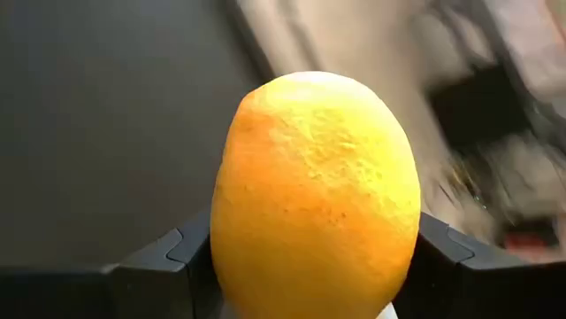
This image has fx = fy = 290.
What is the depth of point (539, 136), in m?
2.53
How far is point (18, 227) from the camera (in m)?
0.19
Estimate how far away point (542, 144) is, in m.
2.56
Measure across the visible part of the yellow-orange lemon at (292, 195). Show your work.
Actual size ≈ 5.0 cm
Endpoints: (214, 195), (419, 195)
Apparent size = 419 - 214 = 205 px
